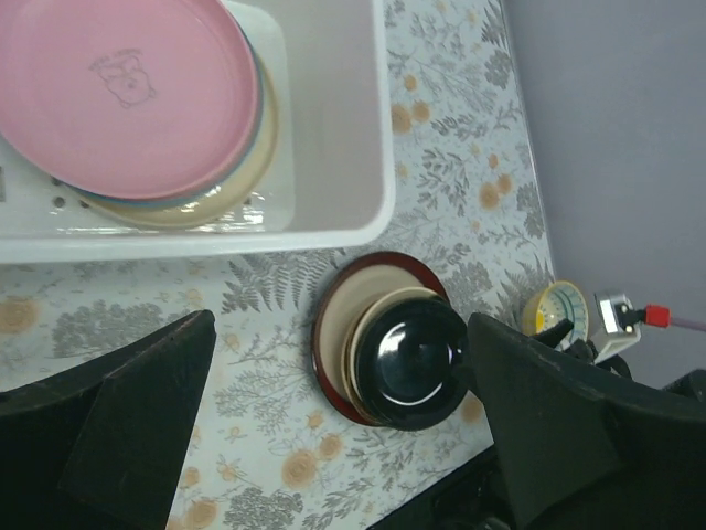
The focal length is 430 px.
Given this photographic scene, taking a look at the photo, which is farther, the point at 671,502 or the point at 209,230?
the point at 209,230

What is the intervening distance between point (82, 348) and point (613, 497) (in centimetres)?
40.9

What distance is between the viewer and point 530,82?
2.274ft

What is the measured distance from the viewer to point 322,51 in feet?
1.29

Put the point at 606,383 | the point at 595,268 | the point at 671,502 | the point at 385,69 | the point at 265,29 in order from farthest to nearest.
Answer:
the point at 595,268 > the point at 265,29 > the point at 385,69 > the point at 606,383 > the point at 671,502

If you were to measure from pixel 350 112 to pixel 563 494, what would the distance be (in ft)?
1.10

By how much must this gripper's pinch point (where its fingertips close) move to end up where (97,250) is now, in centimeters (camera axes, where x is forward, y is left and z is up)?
(8.5, 13.3, 2.8)

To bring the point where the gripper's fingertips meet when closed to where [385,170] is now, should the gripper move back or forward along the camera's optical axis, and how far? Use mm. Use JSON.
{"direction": "forward", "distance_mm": 182}

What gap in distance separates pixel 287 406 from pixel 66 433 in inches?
16.24

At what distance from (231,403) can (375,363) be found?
154 mm

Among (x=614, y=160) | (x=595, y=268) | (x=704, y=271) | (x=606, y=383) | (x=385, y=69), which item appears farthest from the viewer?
(x=595, y=268)

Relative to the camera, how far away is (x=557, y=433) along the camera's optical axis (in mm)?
88

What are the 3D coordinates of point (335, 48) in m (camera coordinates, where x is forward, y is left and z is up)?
(0.377, 0.007, 0.194)

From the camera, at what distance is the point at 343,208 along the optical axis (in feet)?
1.22

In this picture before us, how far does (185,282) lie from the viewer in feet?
1.37

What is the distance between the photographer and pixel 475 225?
0.61 m

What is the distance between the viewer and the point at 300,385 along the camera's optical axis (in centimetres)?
47.4

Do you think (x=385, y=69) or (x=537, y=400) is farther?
(x=385, y=69)

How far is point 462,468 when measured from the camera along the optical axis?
0.59 m

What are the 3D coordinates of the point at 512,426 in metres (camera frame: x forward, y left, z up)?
(0.112, -0.044, -0.041)

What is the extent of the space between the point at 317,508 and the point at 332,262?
276mm

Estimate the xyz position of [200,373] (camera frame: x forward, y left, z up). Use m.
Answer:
(0.136, 0.046, -0.033)

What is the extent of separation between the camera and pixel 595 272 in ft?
2.25

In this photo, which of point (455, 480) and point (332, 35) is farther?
point (455, 480)

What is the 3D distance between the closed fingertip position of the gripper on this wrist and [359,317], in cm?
32.7

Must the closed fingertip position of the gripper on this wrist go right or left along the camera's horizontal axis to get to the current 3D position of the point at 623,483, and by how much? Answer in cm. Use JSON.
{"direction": "right", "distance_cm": 4.5}

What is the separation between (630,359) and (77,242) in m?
0.76
